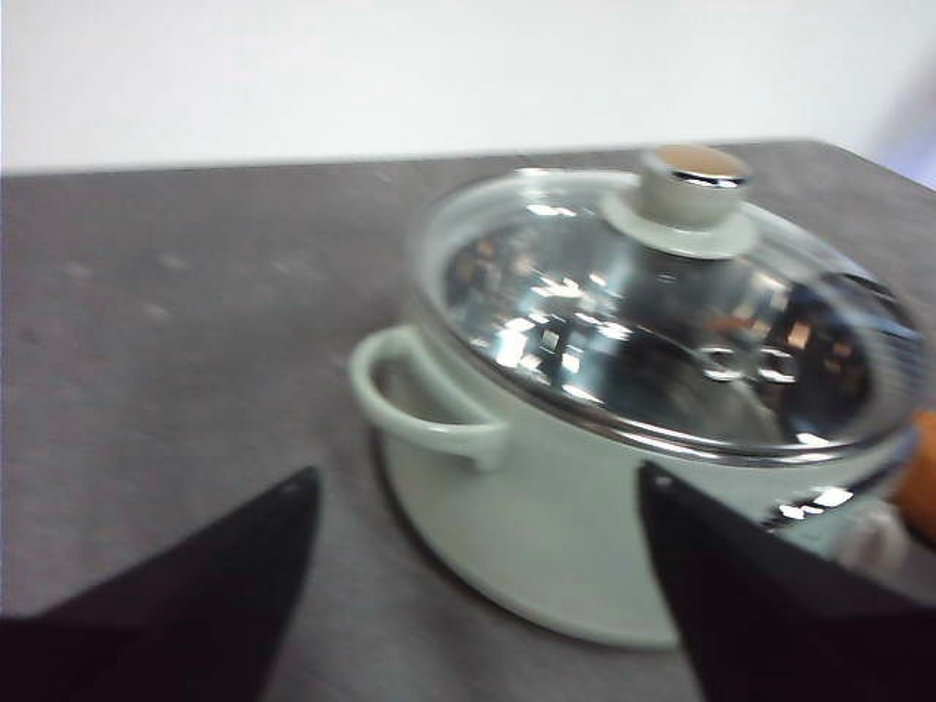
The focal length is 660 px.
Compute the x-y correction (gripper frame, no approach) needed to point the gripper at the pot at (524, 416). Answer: 1.6 cm right, then 3.3 cm down
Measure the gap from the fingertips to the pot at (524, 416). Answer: about 10.6 cm
